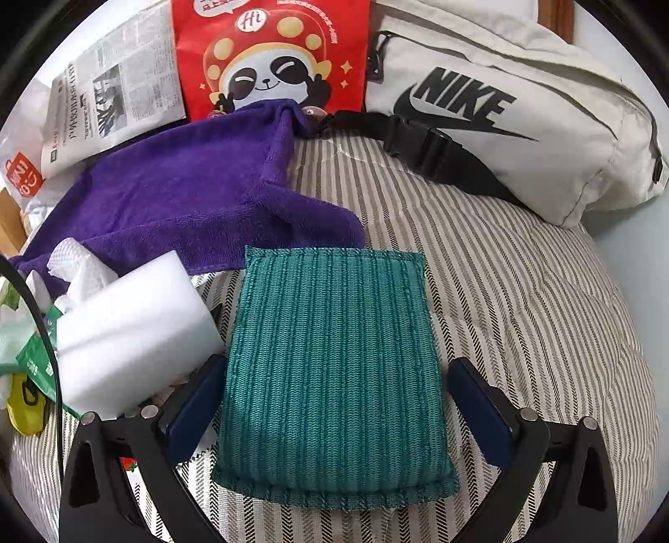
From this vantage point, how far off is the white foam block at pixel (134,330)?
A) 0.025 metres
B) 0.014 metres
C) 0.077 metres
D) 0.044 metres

C

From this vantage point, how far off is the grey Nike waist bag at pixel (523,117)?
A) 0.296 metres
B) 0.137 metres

B

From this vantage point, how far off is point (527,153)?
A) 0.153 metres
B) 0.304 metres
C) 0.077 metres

A

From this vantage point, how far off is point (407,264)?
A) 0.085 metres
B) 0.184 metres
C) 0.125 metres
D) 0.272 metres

C

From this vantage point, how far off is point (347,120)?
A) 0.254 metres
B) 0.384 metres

A

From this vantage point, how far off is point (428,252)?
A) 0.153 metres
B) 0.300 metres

A

